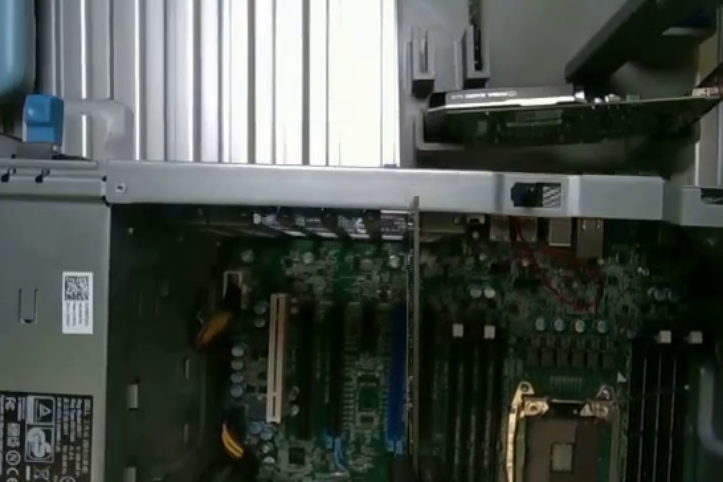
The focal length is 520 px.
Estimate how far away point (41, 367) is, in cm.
21.6
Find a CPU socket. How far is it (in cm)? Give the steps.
Pixel: (562, 465)
Edge pixels: (506, 454), (619, 459)
Apparent size = √((619 - 506)² + (459 - 454)²) = 113 px
Actual size ≈ 7.8 cm
Depth = focal length × actual size / apparent size = 520 × 7.8 / 113 = 35.9 cm
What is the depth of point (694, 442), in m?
0.355
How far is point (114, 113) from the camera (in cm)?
24.4
